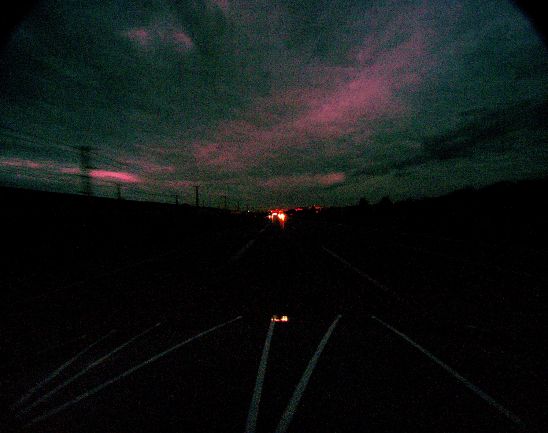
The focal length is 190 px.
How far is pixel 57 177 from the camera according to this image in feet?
99.5

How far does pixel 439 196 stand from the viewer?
49.0 m

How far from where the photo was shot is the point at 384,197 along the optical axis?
6532cm

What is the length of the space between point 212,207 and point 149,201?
31739 mm

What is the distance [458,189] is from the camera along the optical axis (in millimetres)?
47023

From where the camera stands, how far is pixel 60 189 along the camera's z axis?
32.2 metres

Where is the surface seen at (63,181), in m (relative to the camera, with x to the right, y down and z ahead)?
(-35.25, -6.12, 31.98)

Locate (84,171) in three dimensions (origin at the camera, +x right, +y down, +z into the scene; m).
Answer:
(-30.55, -7.50, 30.83)

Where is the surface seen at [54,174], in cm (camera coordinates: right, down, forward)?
(-3455, -684, 3019)

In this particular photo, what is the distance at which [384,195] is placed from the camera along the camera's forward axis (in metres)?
65.8

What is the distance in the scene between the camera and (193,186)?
246 ft

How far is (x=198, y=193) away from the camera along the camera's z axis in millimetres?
75056

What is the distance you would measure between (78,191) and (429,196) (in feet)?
261

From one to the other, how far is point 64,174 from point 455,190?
71.9 metres

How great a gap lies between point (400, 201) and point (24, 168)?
84.1 m

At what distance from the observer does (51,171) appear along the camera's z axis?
25.8 metres
